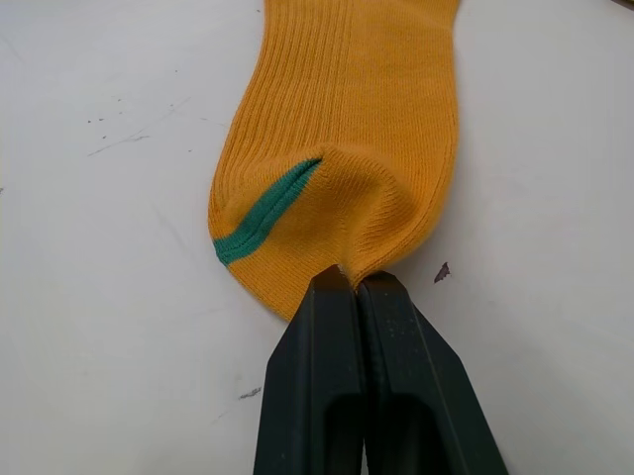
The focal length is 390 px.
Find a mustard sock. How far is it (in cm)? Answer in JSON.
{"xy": [335, 167], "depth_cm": 9.2}
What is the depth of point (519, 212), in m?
0.114
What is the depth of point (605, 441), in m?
0.086
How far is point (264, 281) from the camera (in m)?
0.103
